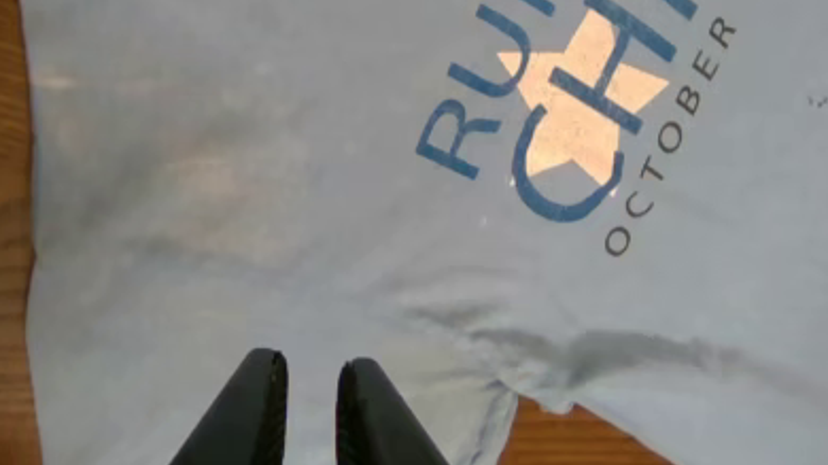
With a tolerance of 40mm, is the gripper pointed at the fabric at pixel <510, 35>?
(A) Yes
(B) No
B
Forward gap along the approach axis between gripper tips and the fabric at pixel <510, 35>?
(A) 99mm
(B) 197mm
B
